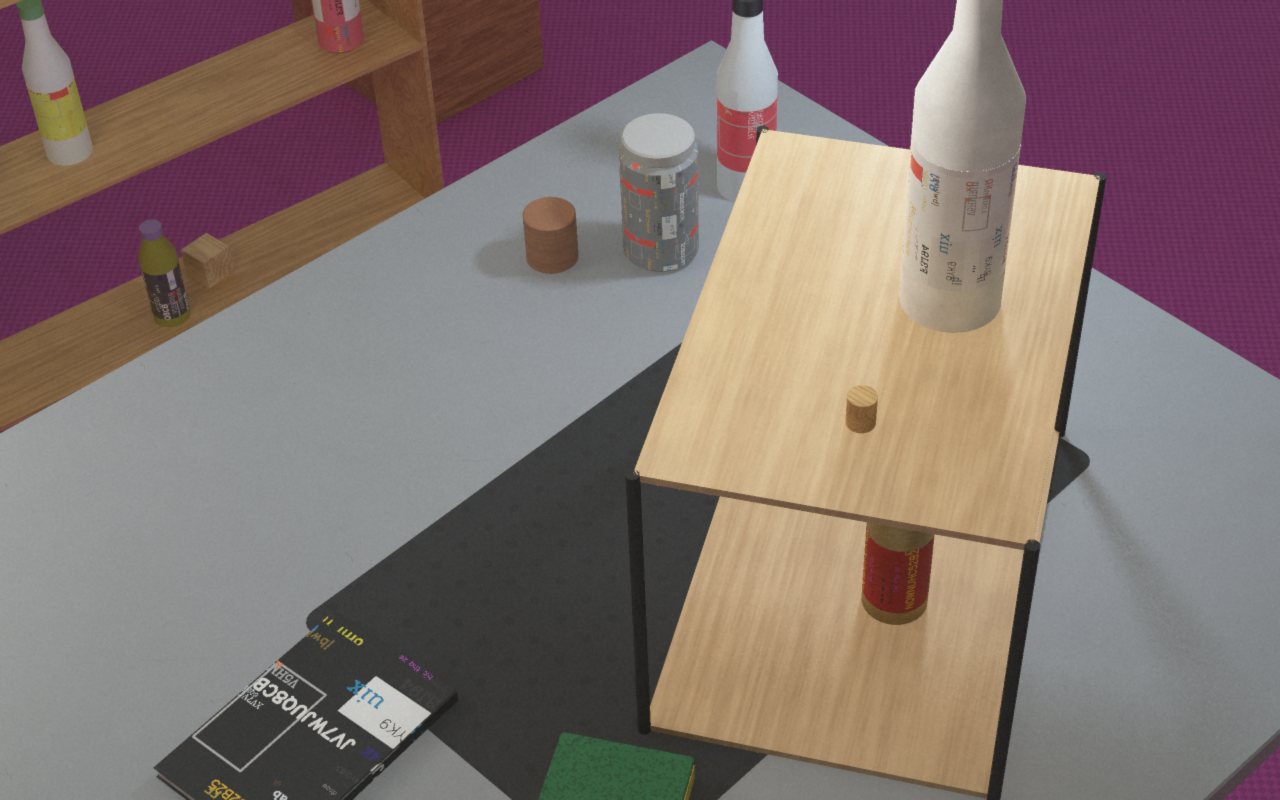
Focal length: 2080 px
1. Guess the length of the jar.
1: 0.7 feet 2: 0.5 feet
2
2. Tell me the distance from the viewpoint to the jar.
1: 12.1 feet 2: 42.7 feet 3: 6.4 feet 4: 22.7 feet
3
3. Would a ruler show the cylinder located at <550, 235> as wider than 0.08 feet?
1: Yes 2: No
1
